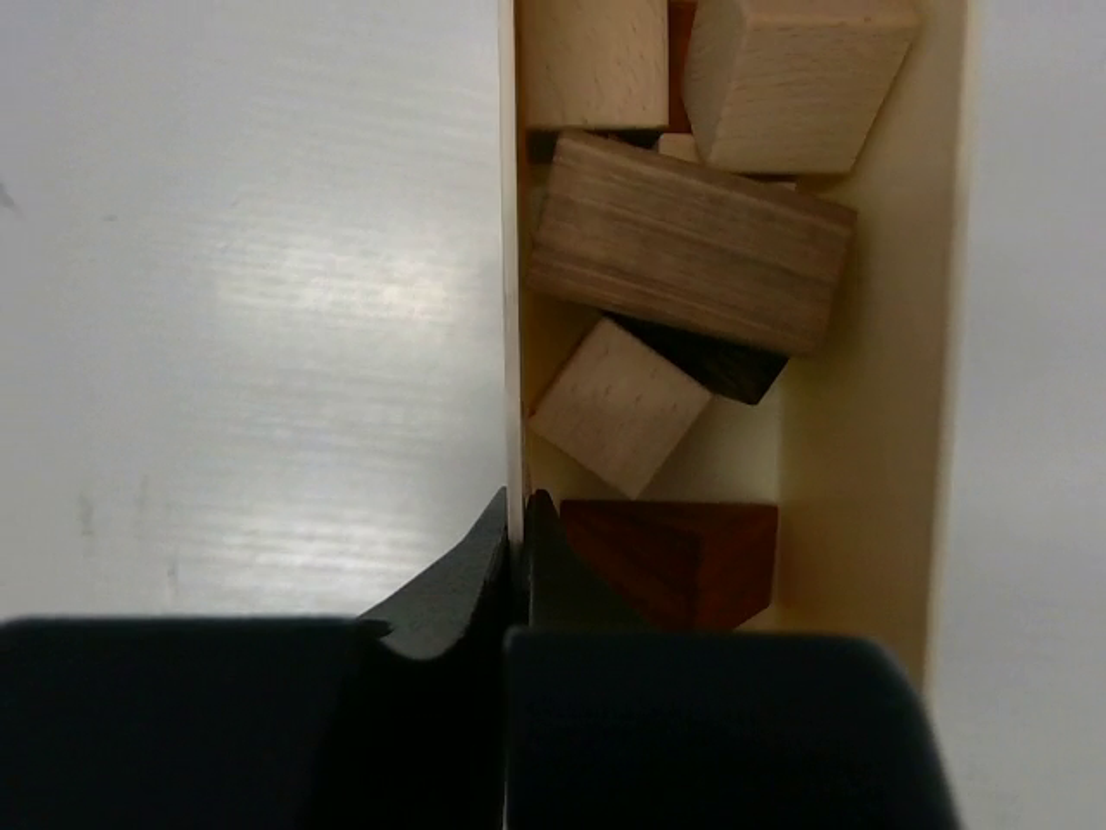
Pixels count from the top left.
Input: If the smaller tan block seen at (619, 407) is towed to the right on screen, is it being pulled toward the small tan cube seen at (788, 78)? Answer in JSON.
Output: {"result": "yes"}
Input: Looking through the camera, which side of the smaller tan block seen at (619, 407) does the small tan cube seen at (788, 78) sit on, right or left? Answer in JSON.
Output: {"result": "right"}
